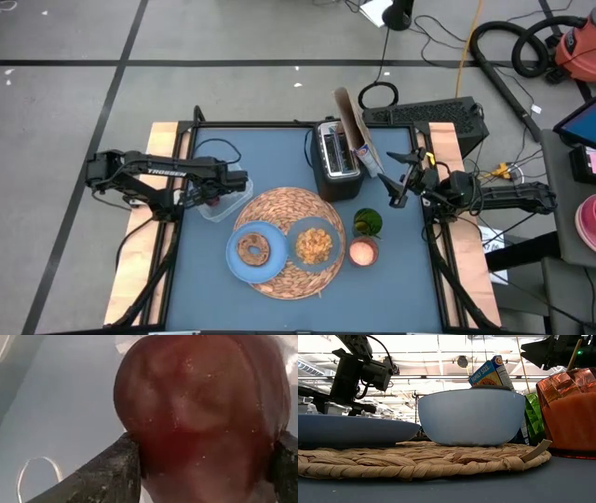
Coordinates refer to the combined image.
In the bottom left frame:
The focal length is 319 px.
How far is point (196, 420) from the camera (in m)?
0.085
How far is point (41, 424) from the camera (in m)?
0.157
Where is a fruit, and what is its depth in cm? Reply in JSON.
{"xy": [202, 424], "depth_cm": 8.5}
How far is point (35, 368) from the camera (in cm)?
15.3
